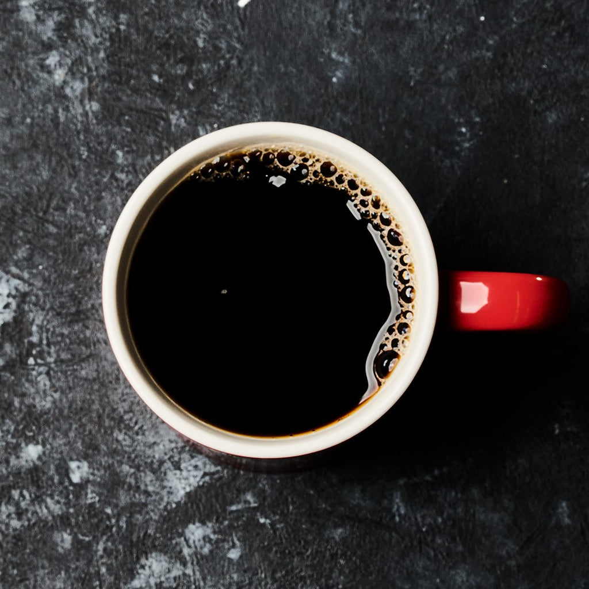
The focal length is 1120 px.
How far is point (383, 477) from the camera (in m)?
0.337
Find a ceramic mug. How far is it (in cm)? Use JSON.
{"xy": [452, 305], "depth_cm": 28.0}
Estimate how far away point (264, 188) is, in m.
0.300
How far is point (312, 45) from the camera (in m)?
0.339
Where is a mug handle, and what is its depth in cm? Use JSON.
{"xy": [501, 300], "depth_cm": 27.6}
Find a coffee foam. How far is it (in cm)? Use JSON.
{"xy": [362, 209], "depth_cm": 30.1}
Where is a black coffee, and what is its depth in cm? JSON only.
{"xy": [270, 291], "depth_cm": 29.8}
